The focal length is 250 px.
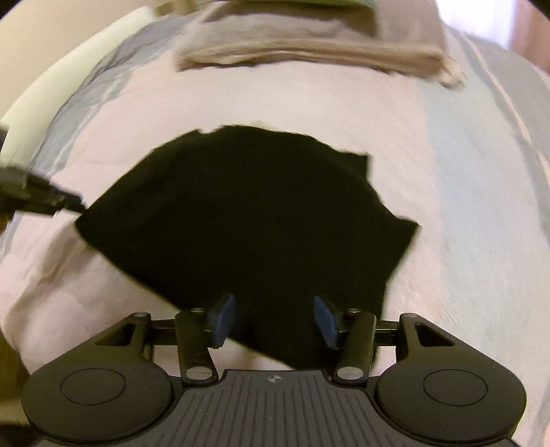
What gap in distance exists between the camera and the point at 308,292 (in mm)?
232

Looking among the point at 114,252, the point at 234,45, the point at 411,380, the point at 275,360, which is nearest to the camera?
the point at 411,380

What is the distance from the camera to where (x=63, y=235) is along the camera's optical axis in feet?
1.072

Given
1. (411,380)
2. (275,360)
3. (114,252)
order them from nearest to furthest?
(411,380), (275,360), (114,252)

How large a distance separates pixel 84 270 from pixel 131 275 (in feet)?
0.321

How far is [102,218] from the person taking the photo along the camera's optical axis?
313 millimetres

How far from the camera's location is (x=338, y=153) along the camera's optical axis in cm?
31.1

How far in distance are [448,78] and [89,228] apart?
27.29 inches

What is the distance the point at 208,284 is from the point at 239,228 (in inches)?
2.62

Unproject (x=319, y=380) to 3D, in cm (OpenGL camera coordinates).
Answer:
(1.2, -3.5, -5.5)

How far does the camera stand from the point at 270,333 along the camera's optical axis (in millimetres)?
219

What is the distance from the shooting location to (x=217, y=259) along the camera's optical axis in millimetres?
260

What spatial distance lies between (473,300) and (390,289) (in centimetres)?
10.5

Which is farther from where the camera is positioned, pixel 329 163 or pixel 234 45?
pixel 234 45

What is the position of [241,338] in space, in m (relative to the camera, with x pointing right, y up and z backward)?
(-0.025, -0.093, -0.221)

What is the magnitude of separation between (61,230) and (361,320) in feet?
1.519

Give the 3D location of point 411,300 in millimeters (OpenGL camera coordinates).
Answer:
(142, -63, -221)

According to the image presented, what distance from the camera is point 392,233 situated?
252 millimetres

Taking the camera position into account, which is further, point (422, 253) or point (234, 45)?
point (234, 45)

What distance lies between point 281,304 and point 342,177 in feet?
0.523

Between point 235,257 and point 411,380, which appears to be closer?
point 411,380

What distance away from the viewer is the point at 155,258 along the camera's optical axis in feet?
0.885

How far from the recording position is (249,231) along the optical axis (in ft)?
0.879
